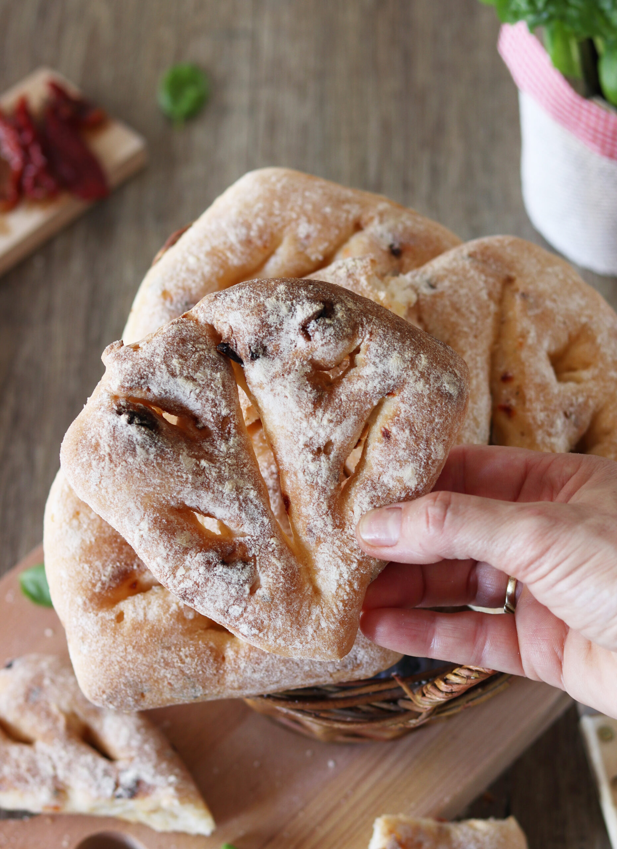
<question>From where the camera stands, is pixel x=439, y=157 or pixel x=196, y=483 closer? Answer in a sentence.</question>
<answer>Between pixel x=196, y=483 and pixel x=439, y=157, the nearer to the camera turns out to be pixel x=196, y=483.</answer>
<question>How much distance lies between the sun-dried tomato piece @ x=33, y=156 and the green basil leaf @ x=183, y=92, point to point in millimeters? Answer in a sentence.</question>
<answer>The distance from the sun-dried tomato piece @ x=33, y=156 to the green basil leaf @ x=183, y=92 is 109 millimeters.</answer>
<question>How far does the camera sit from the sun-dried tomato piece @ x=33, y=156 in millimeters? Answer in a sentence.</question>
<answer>The estimated depth of the sun-dried tomato piece @ x=33, y=156 from the camera is 689 millimeters.</answer>
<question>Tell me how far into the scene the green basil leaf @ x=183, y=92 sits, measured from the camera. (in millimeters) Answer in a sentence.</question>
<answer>Along the camera's viewing axis, the green basil leaf @ x=183, y=92 is 743 millimeters out.</answer>
